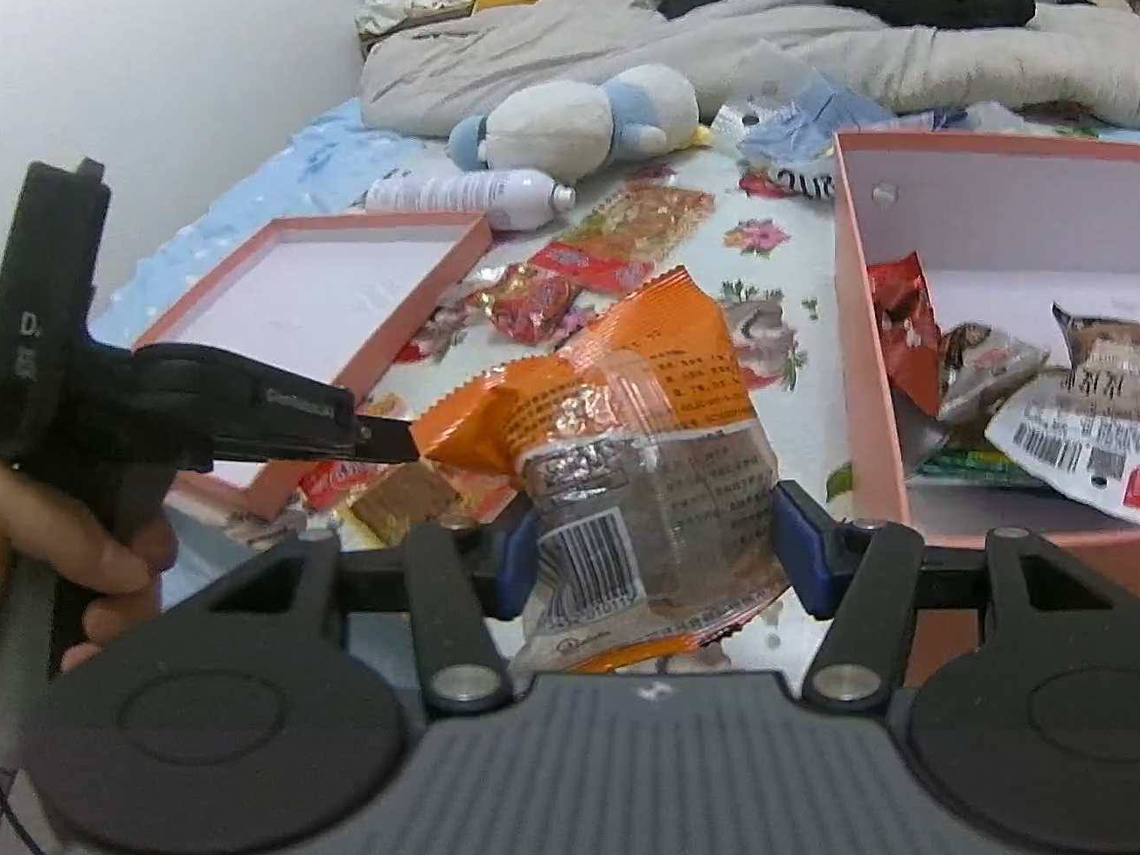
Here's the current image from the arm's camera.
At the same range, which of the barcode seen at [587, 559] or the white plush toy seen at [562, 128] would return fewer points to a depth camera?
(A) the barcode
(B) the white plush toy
(A) the barcode

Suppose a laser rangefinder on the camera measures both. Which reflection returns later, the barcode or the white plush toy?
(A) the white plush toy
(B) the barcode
(A) the white plush toy

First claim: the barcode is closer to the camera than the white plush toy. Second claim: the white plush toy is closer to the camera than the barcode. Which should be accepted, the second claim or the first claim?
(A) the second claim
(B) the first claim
(B) the first claim

